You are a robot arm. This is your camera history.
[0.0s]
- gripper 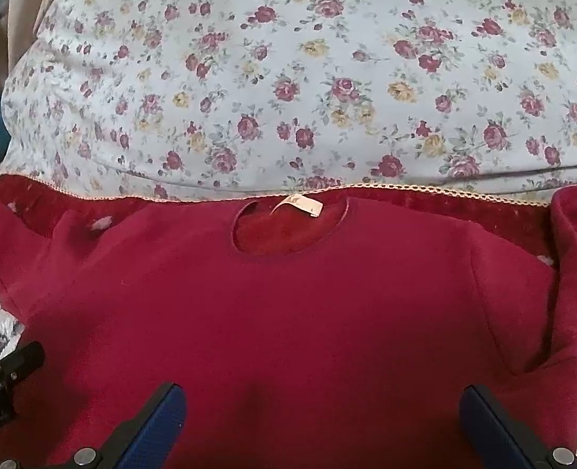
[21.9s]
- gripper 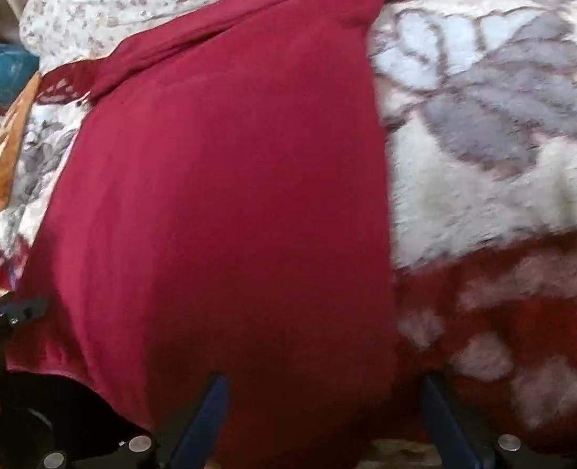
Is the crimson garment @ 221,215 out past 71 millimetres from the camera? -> Yes
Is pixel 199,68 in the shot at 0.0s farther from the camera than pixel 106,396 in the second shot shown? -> Yes
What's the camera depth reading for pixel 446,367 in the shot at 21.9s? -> About 96 millimetres
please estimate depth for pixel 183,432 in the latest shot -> About 71 millimetres
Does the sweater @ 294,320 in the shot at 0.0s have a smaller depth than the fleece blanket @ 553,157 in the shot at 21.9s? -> No
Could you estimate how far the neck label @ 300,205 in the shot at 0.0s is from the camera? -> About 289 millimetres
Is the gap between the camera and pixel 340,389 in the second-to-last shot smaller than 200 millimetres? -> Yes
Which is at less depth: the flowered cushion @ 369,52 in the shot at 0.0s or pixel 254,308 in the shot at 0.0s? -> Pixel 254,308 in the shot at 0.0s
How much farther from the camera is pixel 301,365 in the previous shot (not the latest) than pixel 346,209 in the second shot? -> 30 millimetres
